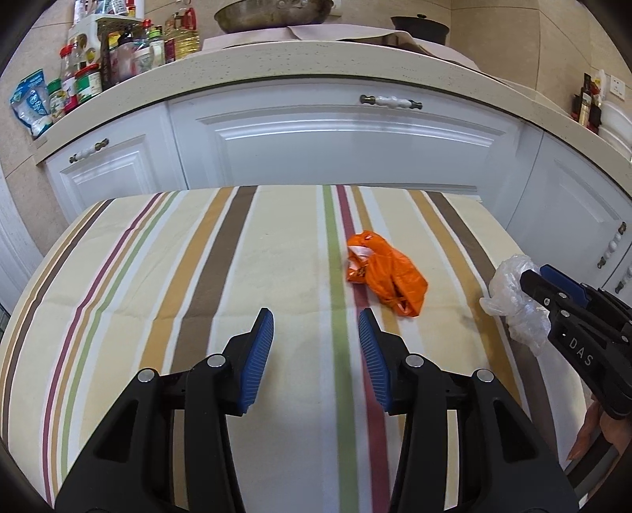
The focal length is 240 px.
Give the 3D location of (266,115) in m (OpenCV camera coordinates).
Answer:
(-0.086, -0.237, 0.359)

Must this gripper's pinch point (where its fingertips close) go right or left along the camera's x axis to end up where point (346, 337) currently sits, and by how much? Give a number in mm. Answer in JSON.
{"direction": "right", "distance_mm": 22}

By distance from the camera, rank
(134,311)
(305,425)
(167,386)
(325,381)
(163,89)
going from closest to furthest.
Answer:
(167,386), (305,425), (325,381), (134,311), (163,89)

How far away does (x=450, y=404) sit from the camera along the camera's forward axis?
62 millimetres

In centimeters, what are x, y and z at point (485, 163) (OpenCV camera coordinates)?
(41.9, -22.8, 47.0)

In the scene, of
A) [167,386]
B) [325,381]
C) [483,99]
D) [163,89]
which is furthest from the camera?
[483,99]

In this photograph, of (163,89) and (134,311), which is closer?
(134,311)

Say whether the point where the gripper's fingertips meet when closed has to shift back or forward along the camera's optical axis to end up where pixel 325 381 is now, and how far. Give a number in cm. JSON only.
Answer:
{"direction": "forward", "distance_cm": 2.0}

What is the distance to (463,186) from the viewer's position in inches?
20.37

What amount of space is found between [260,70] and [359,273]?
33.3 cm

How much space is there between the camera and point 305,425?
128 millimetres

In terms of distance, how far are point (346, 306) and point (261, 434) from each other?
120 mm

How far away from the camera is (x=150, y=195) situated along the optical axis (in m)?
0.35

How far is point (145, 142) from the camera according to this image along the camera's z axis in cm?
32.8

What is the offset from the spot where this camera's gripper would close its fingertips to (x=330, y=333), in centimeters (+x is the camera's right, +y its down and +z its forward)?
(1.1, 2.5, 4.8)

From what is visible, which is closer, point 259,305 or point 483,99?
point 259,305

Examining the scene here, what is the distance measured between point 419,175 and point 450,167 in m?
0.09

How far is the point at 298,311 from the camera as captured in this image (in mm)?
193

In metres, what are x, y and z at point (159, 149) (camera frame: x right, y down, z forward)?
(-0.287, -0.192, 0.347)

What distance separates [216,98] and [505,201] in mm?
755

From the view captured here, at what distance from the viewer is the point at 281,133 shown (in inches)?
15.17

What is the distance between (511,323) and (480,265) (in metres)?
0.10

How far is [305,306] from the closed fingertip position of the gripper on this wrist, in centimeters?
6.7

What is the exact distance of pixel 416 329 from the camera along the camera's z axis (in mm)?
178

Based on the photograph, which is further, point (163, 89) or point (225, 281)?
point (163, 89)

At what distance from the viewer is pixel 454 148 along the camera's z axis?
0.44 meters

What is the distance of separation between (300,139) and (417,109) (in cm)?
23.0
